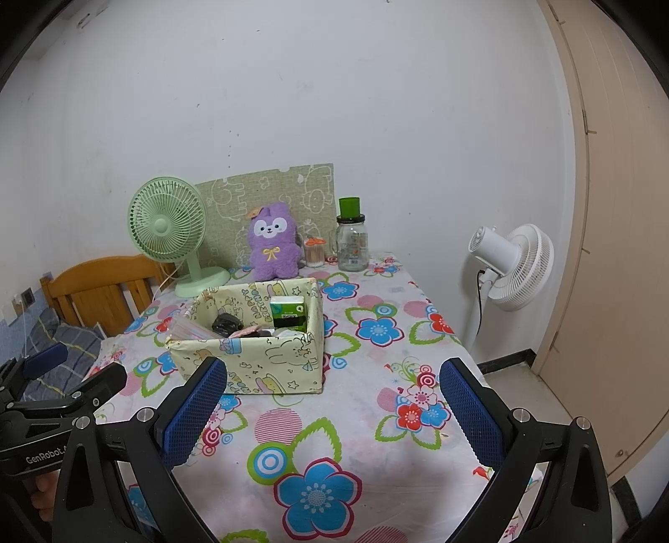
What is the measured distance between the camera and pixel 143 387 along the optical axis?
0.317 metres

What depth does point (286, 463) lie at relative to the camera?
0.225m

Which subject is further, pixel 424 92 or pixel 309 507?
pixel 424 92

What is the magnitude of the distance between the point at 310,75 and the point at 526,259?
812mm

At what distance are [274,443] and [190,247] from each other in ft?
1.638

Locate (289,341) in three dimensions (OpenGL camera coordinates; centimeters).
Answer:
(-4.7, -6.0, -27.2)

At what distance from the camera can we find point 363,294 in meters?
0.554

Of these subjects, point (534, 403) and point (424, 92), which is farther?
point (534, 403)

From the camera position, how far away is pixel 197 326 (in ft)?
0.994

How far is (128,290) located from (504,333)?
5.372 feet

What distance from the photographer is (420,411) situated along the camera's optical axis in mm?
270

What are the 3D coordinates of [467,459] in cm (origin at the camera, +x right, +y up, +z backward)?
(14.3, -18.4, -19.8)

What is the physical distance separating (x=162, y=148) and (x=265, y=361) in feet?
2.501

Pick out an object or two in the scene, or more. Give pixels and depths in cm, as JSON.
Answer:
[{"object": "purple plush toy", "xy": [274, 242], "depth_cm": 64.7}, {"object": "white floor fan", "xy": [508, 267], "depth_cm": 63.8}, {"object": "green tissue pack", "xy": [289, 314], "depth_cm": 38.6}, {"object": "yellow cartoon-print box", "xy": [251, 359], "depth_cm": 28.3}]

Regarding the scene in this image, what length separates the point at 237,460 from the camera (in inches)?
8.80

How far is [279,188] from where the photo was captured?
700 millimetres

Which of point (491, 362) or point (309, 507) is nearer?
point (309, 507)

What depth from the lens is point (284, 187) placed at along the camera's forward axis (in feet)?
2.302
